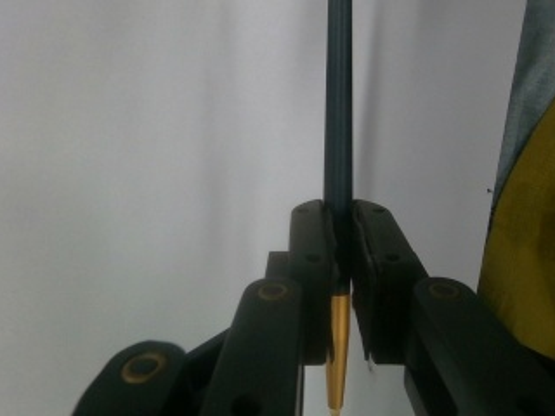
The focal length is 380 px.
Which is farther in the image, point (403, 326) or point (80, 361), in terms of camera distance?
point (80, 361)

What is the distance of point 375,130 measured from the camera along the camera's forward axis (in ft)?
0.57

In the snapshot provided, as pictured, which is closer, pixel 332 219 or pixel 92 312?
pixel 332 219

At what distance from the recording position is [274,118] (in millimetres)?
175

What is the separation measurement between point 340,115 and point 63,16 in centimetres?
15.9

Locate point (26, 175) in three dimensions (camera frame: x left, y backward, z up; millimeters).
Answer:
(113, -177, 15)

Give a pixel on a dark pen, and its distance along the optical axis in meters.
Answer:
(337, 104), 0.098 meters

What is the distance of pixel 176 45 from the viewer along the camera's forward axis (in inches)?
7.09

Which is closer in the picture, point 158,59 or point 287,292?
point 287,292

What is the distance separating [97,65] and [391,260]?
0.17m

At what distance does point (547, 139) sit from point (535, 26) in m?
0.07

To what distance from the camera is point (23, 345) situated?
0.17m

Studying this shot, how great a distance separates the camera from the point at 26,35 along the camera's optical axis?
18.3 centimetres

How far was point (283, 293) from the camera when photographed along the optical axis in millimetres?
70

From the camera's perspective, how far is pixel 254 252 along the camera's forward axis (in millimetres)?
171

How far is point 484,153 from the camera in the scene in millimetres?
170

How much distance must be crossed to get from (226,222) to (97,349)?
0.258 ft

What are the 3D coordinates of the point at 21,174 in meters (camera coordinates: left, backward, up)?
(0.116, -0.178, 0.015)
